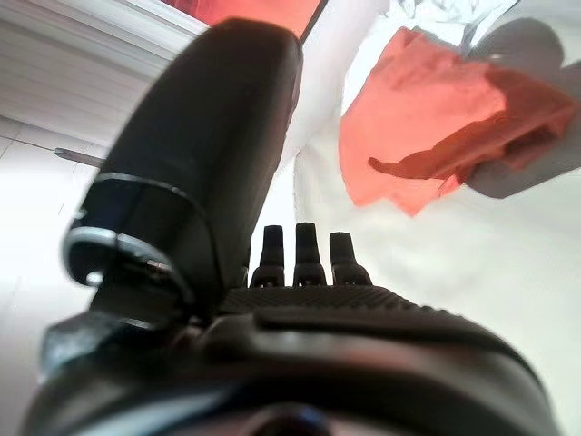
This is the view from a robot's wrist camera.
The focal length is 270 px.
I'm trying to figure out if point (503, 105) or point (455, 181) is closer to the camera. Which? point (503, 105)
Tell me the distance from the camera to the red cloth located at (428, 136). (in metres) 0.271
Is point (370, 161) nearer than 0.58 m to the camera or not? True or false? true
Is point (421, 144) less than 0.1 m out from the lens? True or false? false
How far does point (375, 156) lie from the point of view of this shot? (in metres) 0.312
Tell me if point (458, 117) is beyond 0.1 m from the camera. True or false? true
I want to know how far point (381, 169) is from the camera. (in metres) 0.311
